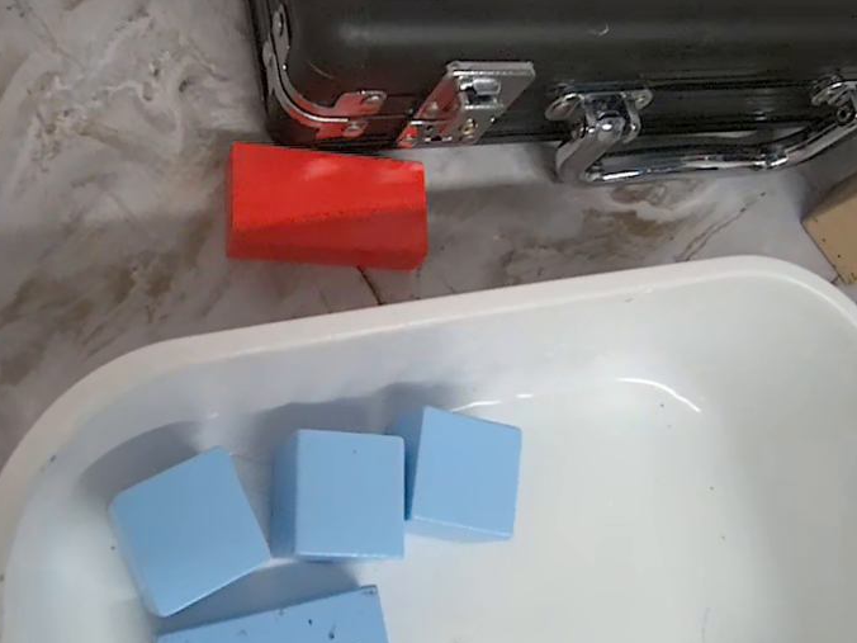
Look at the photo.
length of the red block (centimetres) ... 6.0
